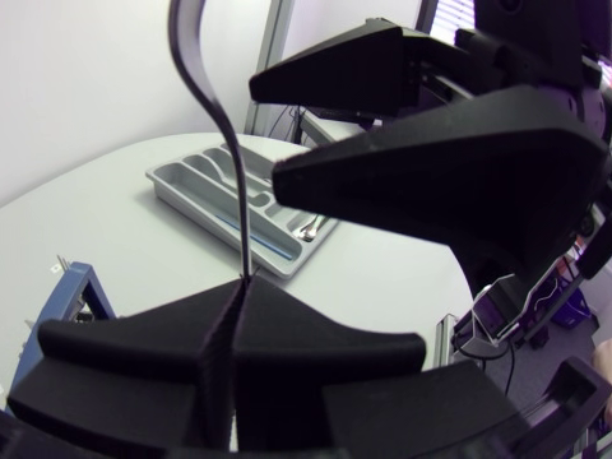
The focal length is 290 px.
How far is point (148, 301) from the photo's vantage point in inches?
14.47

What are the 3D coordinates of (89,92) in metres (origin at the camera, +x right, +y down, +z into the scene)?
(-0.509, -0.328, 0.491)

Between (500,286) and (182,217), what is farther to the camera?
(182,217)

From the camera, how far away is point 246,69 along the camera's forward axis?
110.2 cm

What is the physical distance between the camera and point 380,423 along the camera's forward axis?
0.111ft

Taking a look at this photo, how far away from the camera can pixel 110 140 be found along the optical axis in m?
0.629

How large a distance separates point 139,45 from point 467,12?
7.568 feet

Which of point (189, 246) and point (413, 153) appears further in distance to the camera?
point (189, 246)

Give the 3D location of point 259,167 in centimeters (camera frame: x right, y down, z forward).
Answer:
(-11.7, -15.8, 71.9)

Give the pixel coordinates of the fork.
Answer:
(226, 140)

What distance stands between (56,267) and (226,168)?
0.457 m

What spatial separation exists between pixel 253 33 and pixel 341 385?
51.37 inches

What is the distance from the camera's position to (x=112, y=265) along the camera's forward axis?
38.7 cm

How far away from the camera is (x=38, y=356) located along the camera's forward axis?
0.298 ft

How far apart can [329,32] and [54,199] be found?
199.2 centimetres

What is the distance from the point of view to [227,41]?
0.886 metres

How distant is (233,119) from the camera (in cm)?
121.0
